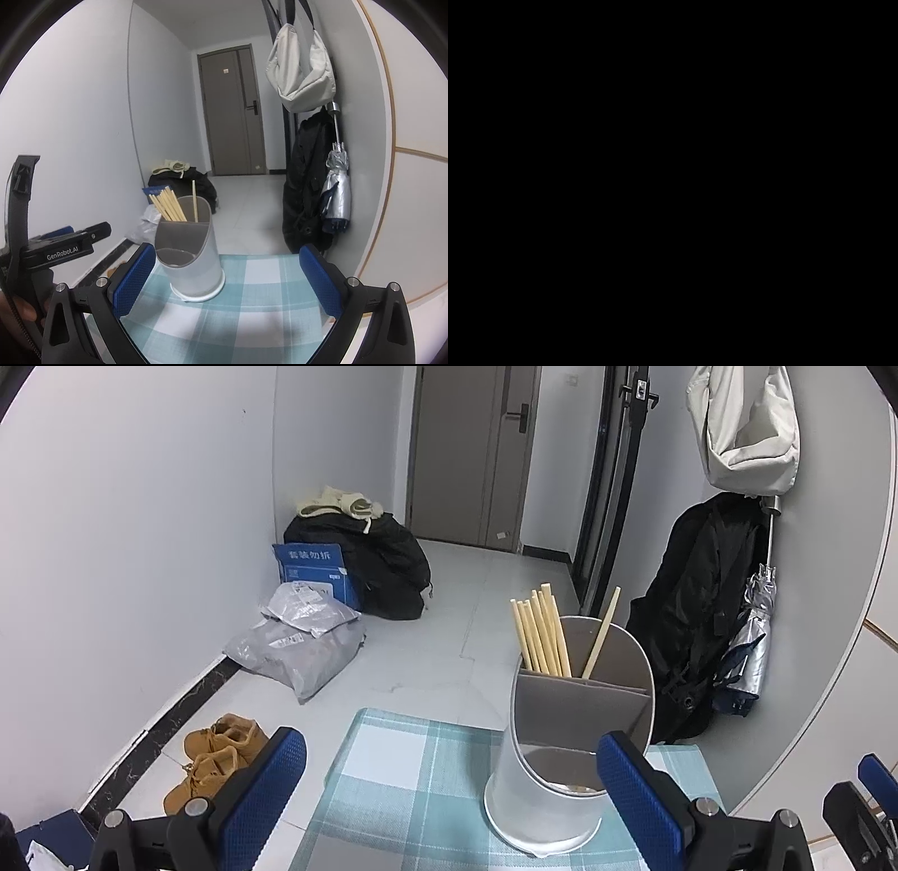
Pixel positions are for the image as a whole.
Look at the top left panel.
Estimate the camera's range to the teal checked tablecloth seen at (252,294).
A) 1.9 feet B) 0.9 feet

B)

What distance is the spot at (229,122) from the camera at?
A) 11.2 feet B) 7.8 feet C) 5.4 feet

B)

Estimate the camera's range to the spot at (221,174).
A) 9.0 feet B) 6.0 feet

A)

